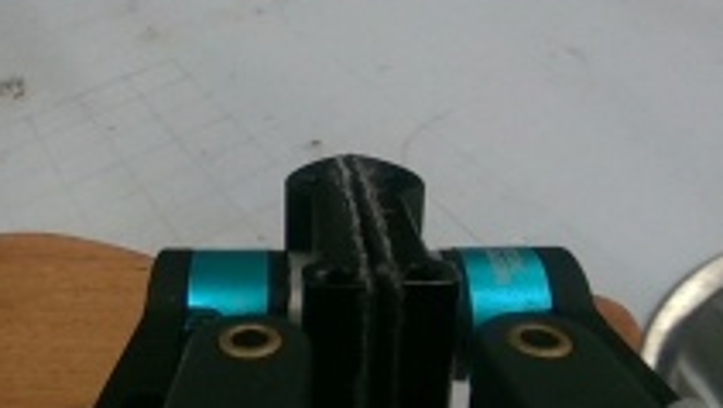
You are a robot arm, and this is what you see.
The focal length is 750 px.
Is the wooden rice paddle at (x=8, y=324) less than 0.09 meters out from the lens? no
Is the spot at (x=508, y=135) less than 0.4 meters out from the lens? yes
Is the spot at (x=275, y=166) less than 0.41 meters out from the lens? yes
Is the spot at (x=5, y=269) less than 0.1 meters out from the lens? no
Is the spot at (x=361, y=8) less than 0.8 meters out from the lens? yes
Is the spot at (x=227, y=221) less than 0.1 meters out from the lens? no
